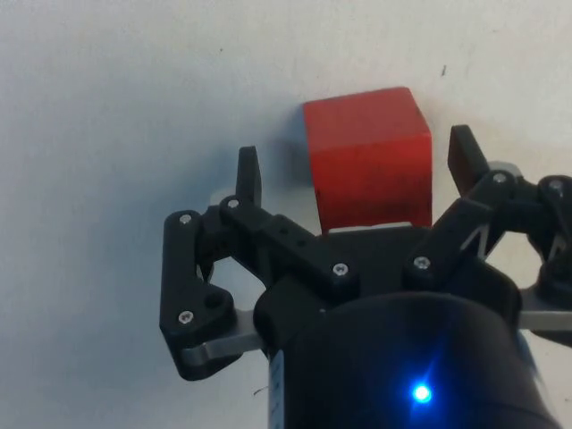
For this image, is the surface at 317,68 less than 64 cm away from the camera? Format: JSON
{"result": true}
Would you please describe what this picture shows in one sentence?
A black robotic gripper with a glowing blue light is positioned over a red cube on a pale surface.
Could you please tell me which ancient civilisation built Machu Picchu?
Machu Picchu was built by the Inca civilisation.
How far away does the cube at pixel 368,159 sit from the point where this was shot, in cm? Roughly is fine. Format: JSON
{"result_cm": 22}
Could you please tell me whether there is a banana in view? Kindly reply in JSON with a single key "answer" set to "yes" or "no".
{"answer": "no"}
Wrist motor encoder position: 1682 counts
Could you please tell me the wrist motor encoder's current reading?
1682 counts
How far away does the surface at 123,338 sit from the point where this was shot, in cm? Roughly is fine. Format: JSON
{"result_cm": 36}
